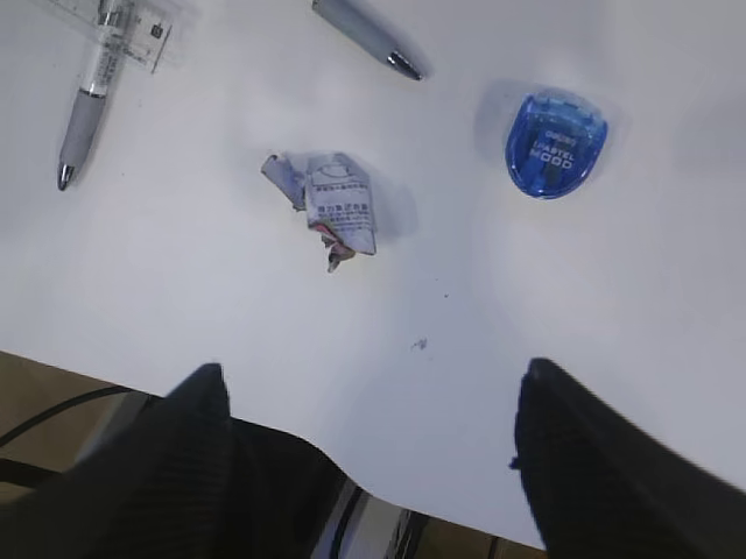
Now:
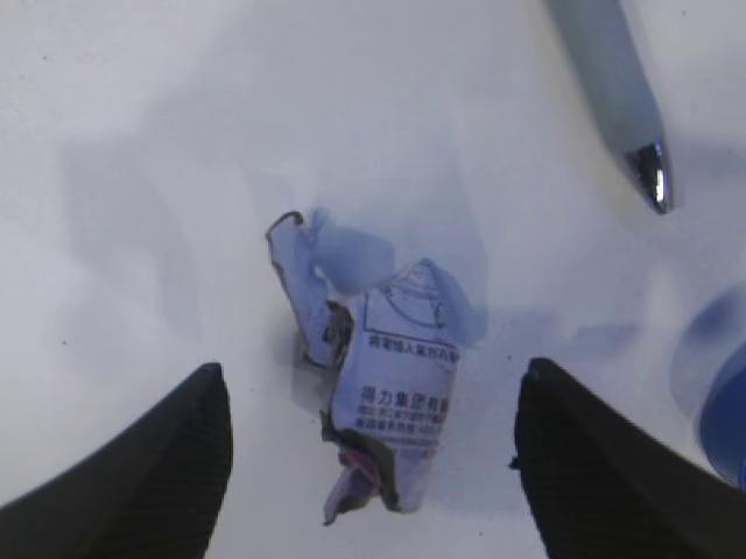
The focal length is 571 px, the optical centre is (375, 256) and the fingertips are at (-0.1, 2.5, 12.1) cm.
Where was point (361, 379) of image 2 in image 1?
[316, 204]
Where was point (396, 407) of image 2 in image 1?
[337, 211]
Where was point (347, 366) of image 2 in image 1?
[308, 202]
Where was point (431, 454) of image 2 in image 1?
[364, 227]
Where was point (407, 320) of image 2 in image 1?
[333, 177]
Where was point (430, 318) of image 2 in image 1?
[345, 173]
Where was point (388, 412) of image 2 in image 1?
[334, 214]
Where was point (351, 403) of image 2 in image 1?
[314, 214]
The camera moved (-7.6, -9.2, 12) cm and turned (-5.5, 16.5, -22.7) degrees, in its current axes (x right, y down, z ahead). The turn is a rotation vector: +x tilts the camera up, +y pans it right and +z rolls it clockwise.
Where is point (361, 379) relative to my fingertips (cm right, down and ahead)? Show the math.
In image 1: (316, 204)
Lens distortion: small
With the camera's turn undone = (316, 204) rotated by (5.5, -16.5, 22.7) degrees = (181, 89)
Shift in y = 89 - 379 = -290 px
Pixels from centre = 89 - 256 = -167 px
Depth = (focal length * move down - pixels from centre * move ahead) / shift = (571 * (-9.2) - (-167) * 12) / (-290) = (-5253.2 - (-2004)) / (-290) = -3249.2 / (-290) = 11.2 cm
Right of the camera = (x - centre x) * depth / focal length = (361 - 375) * 11.2 / 571 = -0.3 cm
Down from the camera = (y - centre y) * depth / focal length = (379 - 256) * 11.2 / 571 = 2.4 cm
From the fingertips = (right, down, depth) - fingertips = (-0.3, 2.4, 11.2) - (-0.1, 2.5, 12.1) = (-0.2, -0.1, -0.9) cm
Between the fingers? yes
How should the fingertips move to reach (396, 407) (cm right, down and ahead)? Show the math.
In image 1: (337, 211)
Lens distortion: small
With the camera's turn undone = (337, 211) rotated by (5.5, -16.5, 22.7) degrees = (200, 106)
Shift in y = 106 - 407 = -301 px
Pixels from centre = 106 - 256 = -150 px
Depth = (focal length * move down - pixels from centre * move ahead) / shift = (571 * (-9.2) - (-150) * 12) / (-301) = (-5253.2 - (-1800)) / (-301) = -3453.2 / (-301) = 11.5 cm
Right of the camera = (x - centre x) * depth / focal length = (396 - 375) * 11.5 / 571 = 0.4 cm
Down from the camera = (y - centre y) * depth / focal length = (407 - 256) * 11.5 / 571 = 3.0 cm
From the fingertips = (right, down, depth) - fingertips = (0.4, 3.0, 11.5) - (-0.1, 2.5, 12.1) = (0.5, 0.5, -0.6) cm
Between the fingers? yes
